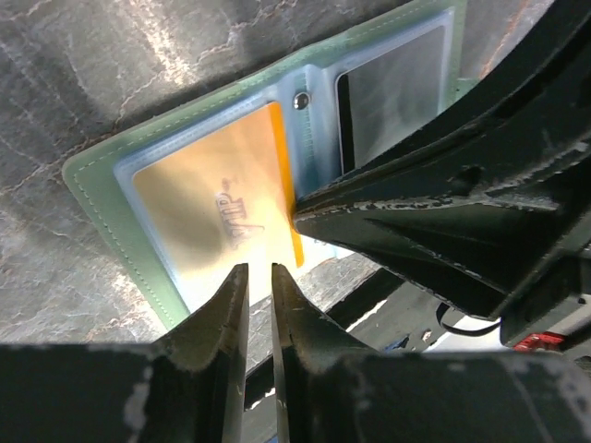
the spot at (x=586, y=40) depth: 86 mm
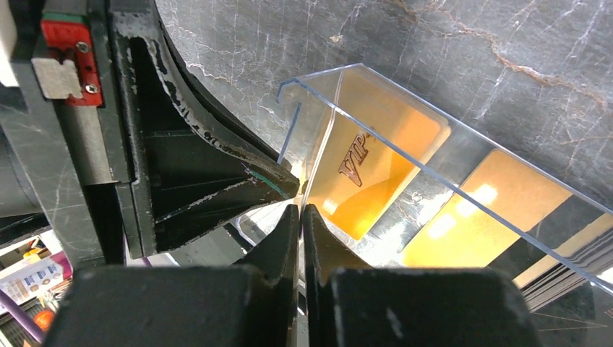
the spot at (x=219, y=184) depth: 141 mm
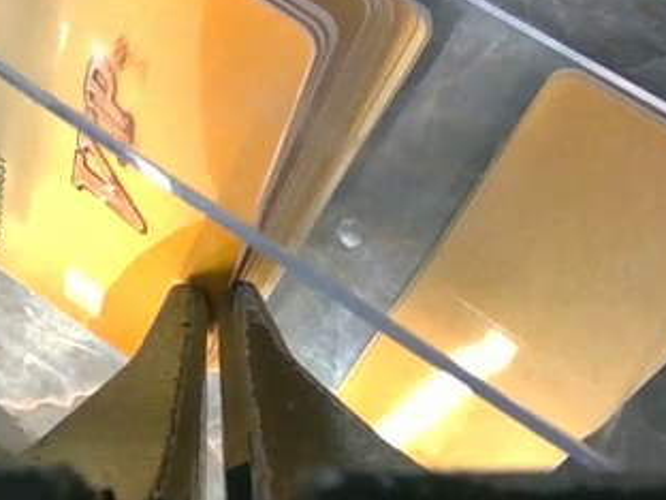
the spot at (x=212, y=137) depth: 130 mm
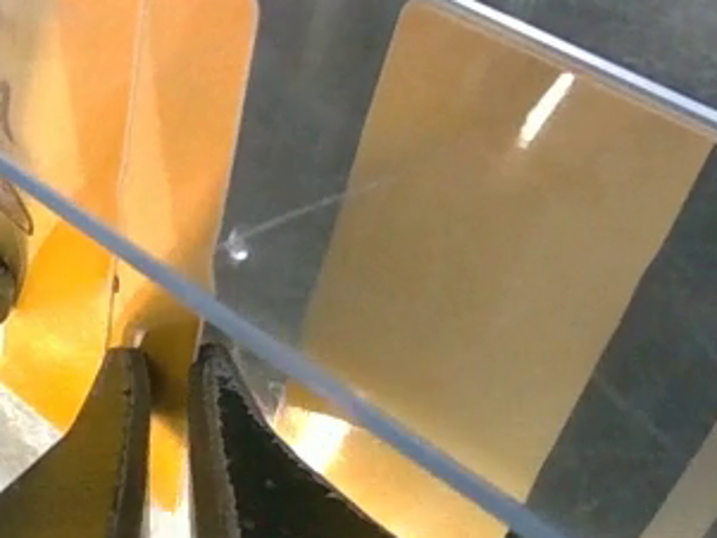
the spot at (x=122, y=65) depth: 127 mm
